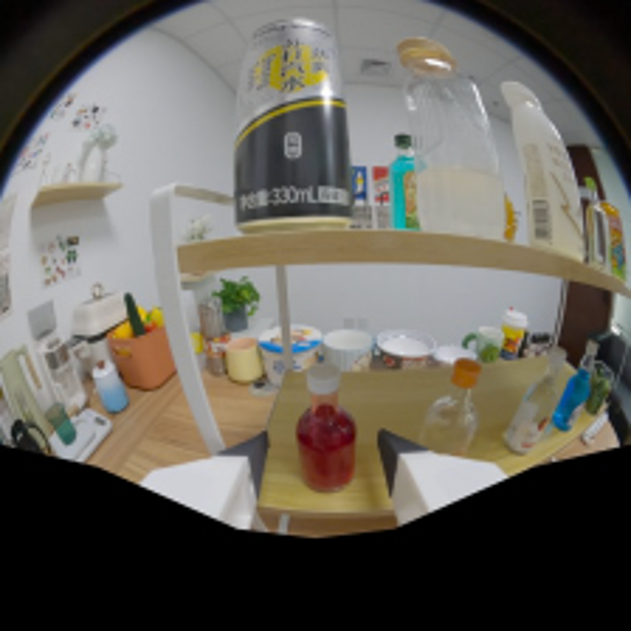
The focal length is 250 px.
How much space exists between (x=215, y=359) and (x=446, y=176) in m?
0.601

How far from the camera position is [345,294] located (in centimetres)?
194.1

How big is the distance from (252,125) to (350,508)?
222 millimetres

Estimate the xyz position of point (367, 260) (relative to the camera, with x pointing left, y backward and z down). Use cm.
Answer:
(-1.7, -7.6, -1.8)

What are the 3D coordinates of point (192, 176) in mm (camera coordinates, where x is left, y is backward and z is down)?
(741, -1167, -854)

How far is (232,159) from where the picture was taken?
165.6 cm

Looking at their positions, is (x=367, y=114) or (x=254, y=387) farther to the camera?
(x=367, y=114)

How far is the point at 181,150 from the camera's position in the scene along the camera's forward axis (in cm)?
99.0

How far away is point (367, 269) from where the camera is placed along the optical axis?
1865mm

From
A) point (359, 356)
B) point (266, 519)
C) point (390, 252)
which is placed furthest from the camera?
point (359, 356)

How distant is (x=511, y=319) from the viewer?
51.9 centimetres

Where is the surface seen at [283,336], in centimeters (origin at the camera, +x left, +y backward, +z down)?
(4.0, -30.2, 2.4)

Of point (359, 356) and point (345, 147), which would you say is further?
point (359, 356)

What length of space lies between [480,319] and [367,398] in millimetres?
2197

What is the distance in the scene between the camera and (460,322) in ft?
6.318

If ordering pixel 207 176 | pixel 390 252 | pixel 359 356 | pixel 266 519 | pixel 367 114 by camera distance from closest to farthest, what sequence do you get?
1. pixel 390 252
2. pixel 266 519
3. pixel 359 356
4. pixel 207 176
5. pixel 367 114

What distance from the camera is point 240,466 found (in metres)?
0.085

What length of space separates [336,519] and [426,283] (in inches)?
75.50

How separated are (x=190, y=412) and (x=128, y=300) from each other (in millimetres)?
282

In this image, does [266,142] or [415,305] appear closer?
[266,142]

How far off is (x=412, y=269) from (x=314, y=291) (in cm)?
81.4

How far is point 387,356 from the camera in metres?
0.528

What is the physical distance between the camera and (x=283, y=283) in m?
0.280
